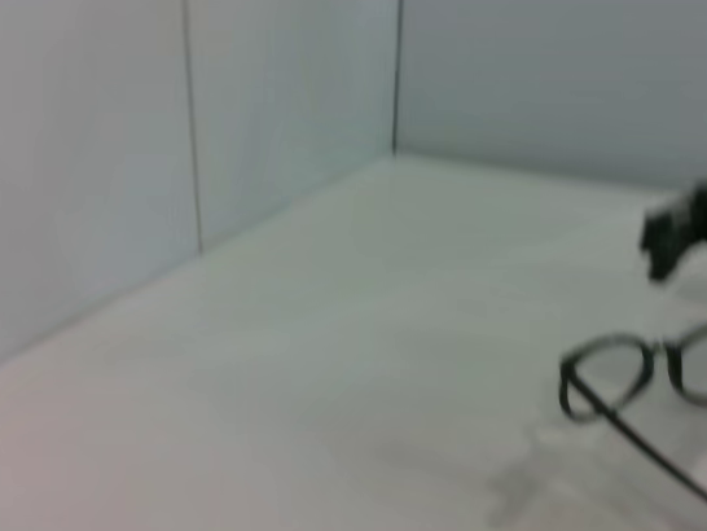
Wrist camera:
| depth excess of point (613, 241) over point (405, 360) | 185mm |
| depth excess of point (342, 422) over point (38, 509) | 65mm |
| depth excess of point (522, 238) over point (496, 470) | 286mm |
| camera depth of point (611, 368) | 522mm |
